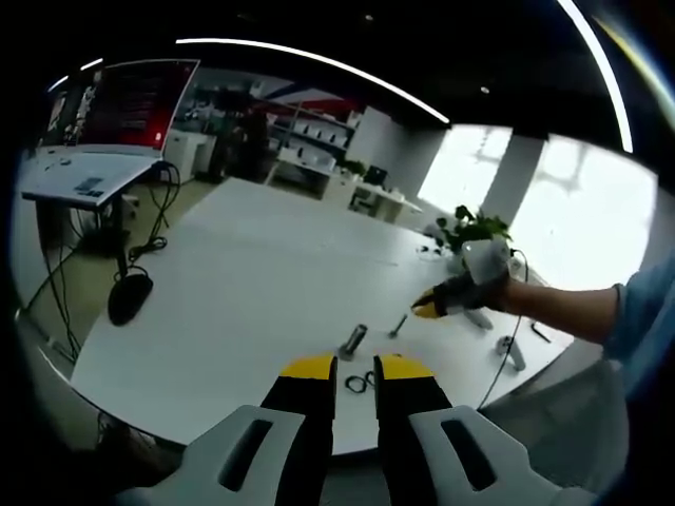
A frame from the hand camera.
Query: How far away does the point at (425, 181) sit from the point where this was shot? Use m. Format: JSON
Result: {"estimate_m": 4.46}
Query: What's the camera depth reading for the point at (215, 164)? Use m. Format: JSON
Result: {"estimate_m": 3.54}
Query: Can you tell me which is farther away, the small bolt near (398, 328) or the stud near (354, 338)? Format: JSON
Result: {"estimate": "small bolt"}
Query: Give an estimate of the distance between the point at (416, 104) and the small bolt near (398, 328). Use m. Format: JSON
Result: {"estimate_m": 6.04}
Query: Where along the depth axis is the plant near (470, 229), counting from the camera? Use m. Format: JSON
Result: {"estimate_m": 0.99}
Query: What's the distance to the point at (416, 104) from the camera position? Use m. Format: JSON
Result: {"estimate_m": 4.62}
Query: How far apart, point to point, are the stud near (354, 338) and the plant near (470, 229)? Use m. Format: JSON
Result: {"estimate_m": 0.91}
